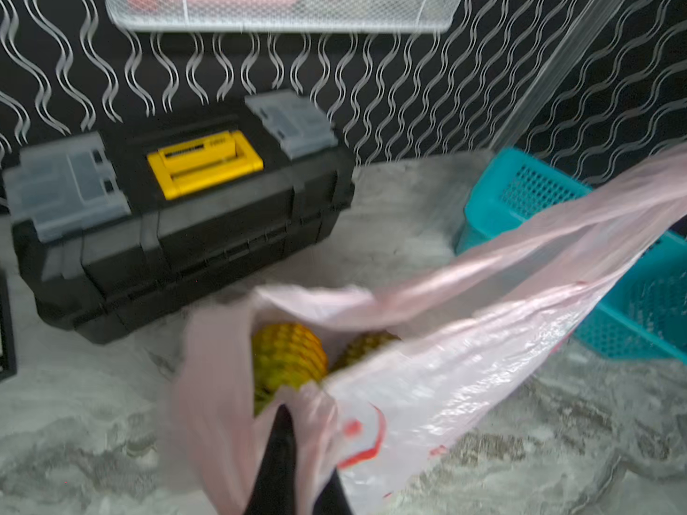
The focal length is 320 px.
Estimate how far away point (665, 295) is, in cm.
52.1
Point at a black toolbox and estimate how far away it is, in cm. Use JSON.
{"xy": [124, 253], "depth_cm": 30.4}
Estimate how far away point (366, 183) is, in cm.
67.7
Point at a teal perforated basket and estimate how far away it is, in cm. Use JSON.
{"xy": [652, 318], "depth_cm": 51.6}
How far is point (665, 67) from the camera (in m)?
0.535
